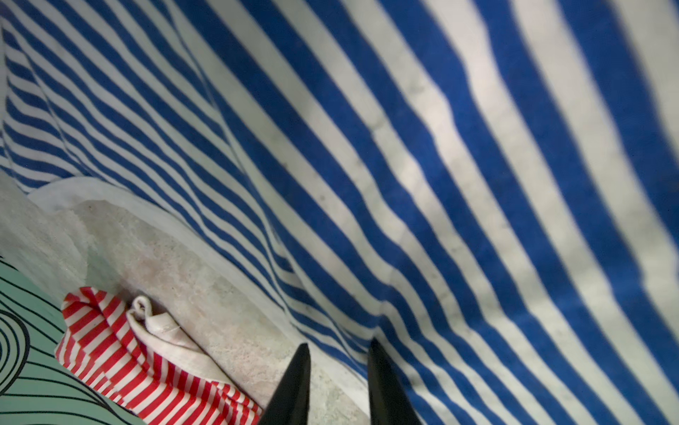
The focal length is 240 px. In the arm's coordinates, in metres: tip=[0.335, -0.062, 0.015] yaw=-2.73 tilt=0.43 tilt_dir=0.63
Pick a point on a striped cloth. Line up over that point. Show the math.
Striped cloth: pixel (406, 152)
Where the gripper would land: (338, 342)
Gap right in the image ≈ 0.016 m
Gap up in the image ≈ 0.077 m
Image right, in the arm's axes = (cos(yaw), sin(yaw)) = (cos(-2.73), sin(-2.73)) = (-0.916, -0.400)
Image up, in the arm's axes = (-sin(yaw), cos(yaw)) = (0.400, -0.916)
Move = gap right × image right + gap up × image up = 0.016 × (-0.916, -0.400) + 0.077 × (0.400, -0.916) = (0.016, -0.077) m
Goal = tip + move = (0.335, -0.062) + (0.016, -0.077) = (0.351, -0.139) m
Distance to move = √(0.016² + (-0.077)²) = 0.079 m
Lined up already (within 0.02 m)? 0.079 ≥ 0.02, so no
